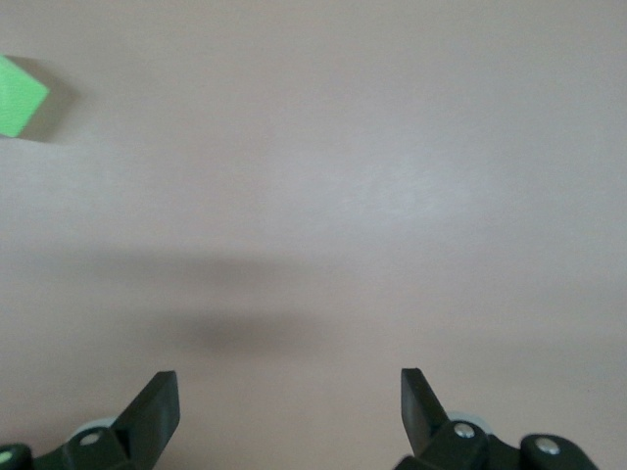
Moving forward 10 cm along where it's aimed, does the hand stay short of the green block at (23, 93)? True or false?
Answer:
true
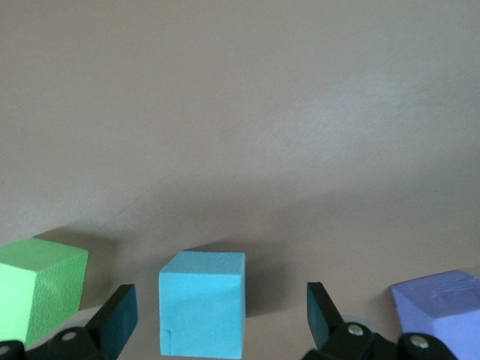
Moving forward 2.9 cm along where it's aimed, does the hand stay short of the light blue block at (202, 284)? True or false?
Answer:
true
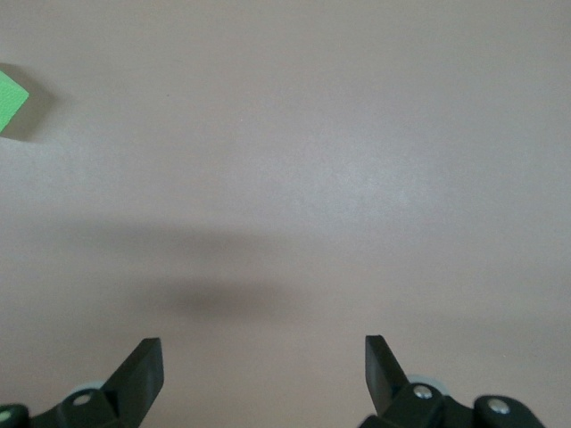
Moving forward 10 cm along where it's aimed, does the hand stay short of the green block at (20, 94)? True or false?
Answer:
true
